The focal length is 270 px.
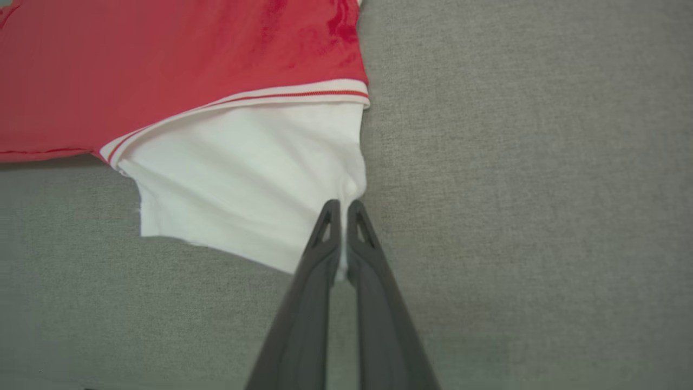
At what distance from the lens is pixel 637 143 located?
14.2 centimetres

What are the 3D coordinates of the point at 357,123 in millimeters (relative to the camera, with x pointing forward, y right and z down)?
(165, 8, -43)

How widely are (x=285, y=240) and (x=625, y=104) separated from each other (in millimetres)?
218

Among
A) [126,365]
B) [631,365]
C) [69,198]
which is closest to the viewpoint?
[631,365]

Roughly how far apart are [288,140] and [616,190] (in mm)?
190

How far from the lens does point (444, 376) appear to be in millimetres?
144

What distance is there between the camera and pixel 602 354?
133 millimetres

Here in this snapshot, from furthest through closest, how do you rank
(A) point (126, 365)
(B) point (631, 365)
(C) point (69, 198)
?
(C) point (69, 198) → (A) point (126, 365) → (B) point (631, 365)

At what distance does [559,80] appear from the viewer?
0.511 feet

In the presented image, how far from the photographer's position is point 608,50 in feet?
0.506

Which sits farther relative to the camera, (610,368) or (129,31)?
(129,31)

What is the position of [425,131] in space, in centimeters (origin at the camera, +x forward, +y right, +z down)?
(16.2, 5.0, -3.7)

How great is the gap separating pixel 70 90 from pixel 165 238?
0.519 feet

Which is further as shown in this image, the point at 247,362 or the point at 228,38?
the point at 228,38

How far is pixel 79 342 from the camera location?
0.606 feet

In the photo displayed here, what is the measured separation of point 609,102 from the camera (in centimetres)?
14.9

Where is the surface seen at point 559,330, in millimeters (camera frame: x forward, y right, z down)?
(137, 117, 75)

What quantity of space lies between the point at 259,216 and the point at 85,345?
6.74 inches

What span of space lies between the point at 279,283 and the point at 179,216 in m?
0.081

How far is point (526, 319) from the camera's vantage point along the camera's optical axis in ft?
0.460

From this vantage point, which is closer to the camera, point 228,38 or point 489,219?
point 489,219

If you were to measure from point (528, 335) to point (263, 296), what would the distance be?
15.4cm

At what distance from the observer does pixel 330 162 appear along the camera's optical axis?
0.150m
